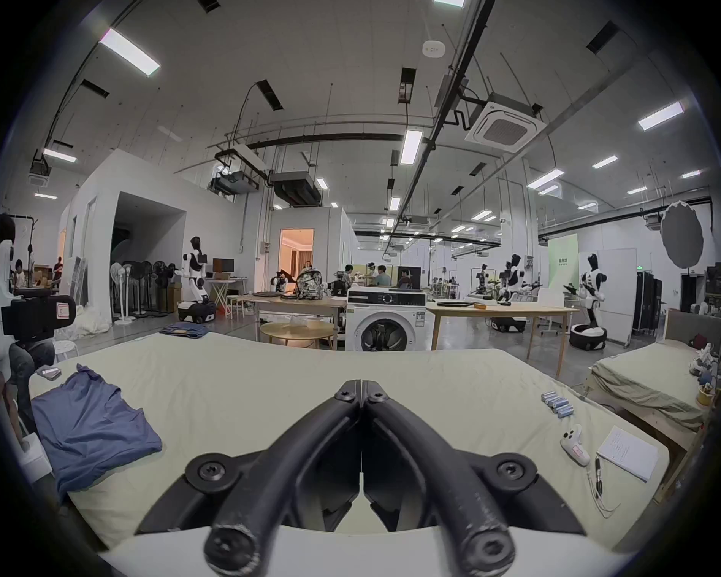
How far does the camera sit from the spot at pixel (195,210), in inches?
162.0 in.

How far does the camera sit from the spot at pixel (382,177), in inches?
327.5 in.

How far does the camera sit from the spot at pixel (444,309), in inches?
62.0 in.

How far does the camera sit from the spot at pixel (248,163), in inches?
165.5 in.

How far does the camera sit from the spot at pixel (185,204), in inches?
146.6 in.

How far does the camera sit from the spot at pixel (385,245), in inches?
338.8 in.

